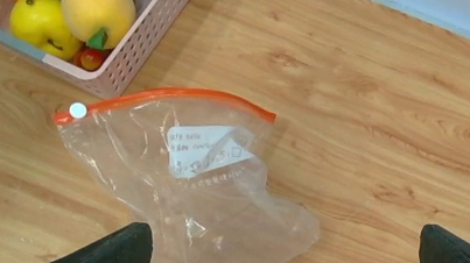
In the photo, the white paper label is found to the left of the gripper.
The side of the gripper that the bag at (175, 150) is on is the left.
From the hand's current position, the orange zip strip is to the left.
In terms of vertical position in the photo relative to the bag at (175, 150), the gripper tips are further down.
